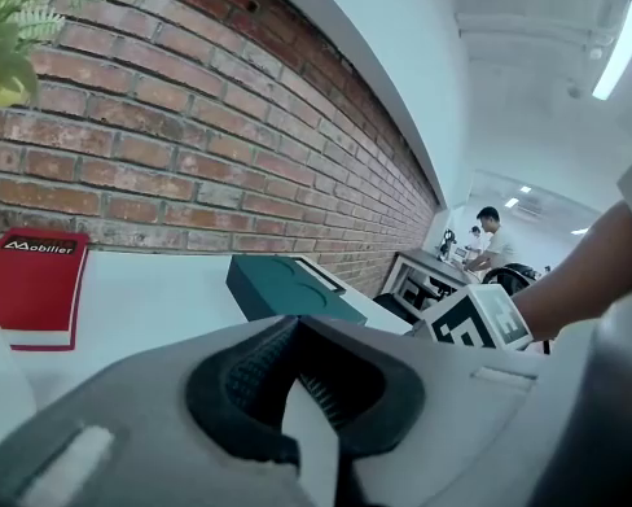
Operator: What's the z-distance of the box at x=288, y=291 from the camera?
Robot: About 13.2 in.
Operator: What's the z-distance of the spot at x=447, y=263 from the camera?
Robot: About 80.6 in.
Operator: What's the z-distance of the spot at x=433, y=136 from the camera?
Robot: About 36.3 in.
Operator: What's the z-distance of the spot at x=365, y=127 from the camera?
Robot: About 27.3 in.
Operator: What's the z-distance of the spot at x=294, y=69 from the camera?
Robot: About 14.9 in.
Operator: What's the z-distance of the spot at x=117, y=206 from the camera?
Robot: About 10.3 in.
